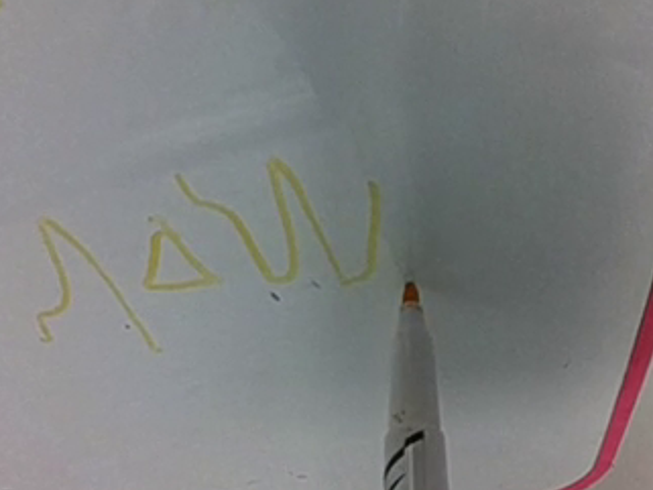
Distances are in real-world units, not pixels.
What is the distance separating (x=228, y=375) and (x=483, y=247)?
0.068 metres

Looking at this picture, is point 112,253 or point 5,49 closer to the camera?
point 5,49

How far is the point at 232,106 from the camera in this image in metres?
0.109

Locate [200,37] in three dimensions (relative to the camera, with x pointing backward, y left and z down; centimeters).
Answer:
(-10.0, 1.9, -3.0)

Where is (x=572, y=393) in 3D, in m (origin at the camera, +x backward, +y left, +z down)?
(-0.176, -0.065, 0.040)

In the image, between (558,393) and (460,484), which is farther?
(460,484)

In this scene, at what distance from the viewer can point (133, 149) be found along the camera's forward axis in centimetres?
11.4

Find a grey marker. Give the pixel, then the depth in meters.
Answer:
(407, 430), 0.109 meters

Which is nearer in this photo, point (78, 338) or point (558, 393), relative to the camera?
point (78, 338)

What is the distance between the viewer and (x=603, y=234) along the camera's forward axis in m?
0.132

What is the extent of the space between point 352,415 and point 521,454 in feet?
0.197

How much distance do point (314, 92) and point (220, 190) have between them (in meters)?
0.026

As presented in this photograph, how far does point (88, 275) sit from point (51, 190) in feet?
0.075

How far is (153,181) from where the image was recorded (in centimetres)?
11.9

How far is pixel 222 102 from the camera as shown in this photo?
108mm

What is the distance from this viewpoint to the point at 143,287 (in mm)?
139

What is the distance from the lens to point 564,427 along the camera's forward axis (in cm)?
18.9

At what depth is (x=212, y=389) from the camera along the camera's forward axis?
16.7 centimetres
